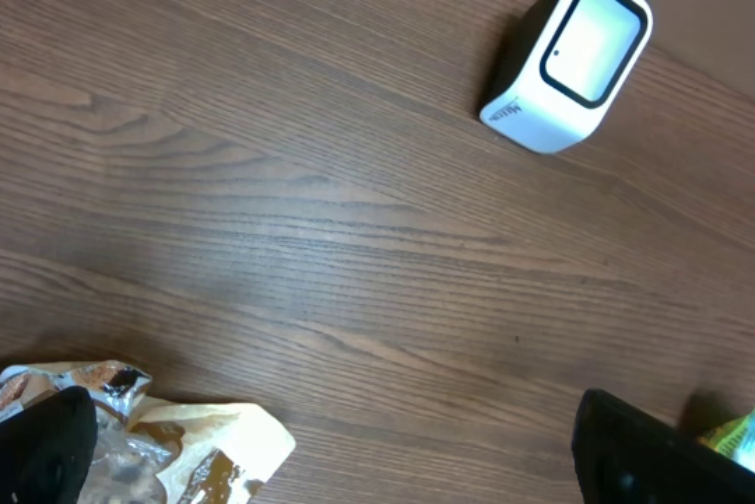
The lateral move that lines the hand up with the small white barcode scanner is 19.9 cm right.
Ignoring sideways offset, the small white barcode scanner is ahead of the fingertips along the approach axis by 33.1 cm.
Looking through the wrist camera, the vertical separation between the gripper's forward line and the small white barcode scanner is 6.5 cm up.
